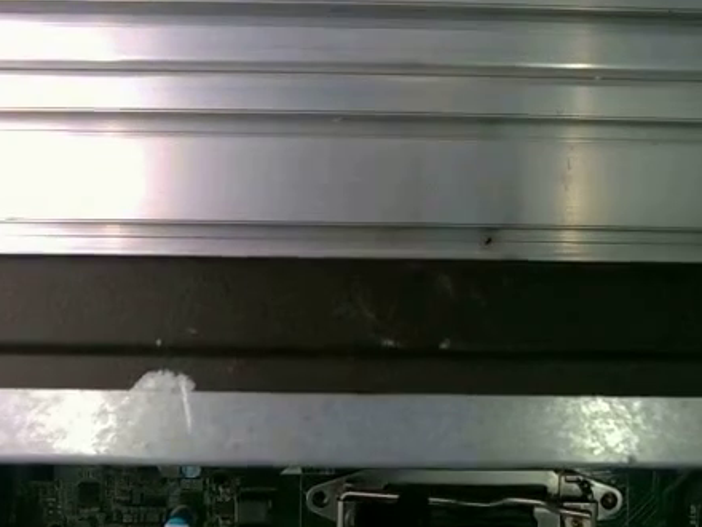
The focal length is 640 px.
Query: I'd like the distance from the camera to the spot at pixel (359,34). (Unit: meters)
Result: Relative to the camera, the spot at pixel (359,34) sits at a depth of 0.224m.
Query: Range to the spot at pixel (13,82)? (Unit: meters)
Result: In camera coordinates, the spot at pixel (13,82) has a depth of 0.220m.
Query: What is the true 3D distance from the spot at pixel (540,195) to the spot at pixel (359,34)? (Unit: meters)
Result: The real-world distance between the spot at pixel (540,195) and the spot at pixel (359,34) is approximately 0.086m.
